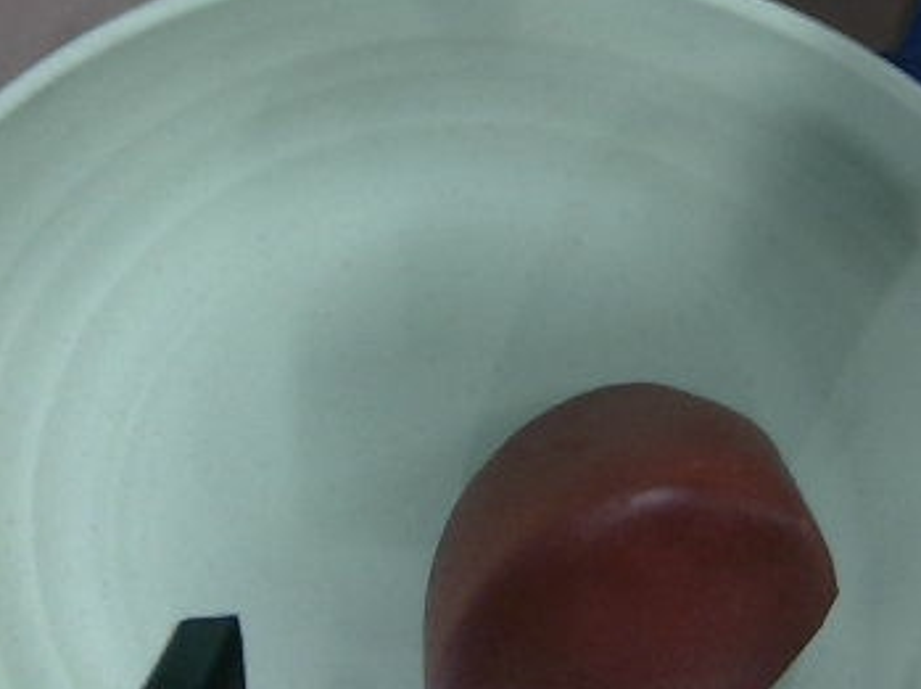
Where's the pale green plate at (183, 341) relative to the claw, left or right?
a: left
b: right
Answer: a
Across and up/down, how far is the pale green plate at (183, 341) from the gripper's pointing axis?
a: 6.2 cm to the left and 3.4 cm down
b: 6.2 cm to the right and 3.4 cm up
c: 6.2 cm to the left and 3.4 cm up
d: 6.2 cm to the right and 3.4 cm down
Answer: c
